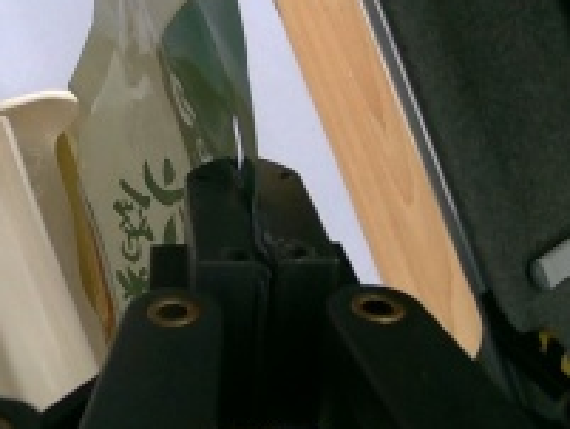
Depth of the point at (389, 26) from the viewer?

~1.31 m

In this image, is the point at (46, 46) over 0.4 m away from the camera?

No

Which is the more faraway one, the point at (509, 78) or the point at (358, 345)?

The point at (509, 78)

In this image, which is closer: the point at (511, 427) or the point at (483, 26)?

The point at (511, 427)

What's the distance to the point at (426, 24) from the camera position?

~1.37 m

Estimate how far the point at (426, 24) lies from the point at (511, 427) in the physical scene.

~1.41 m

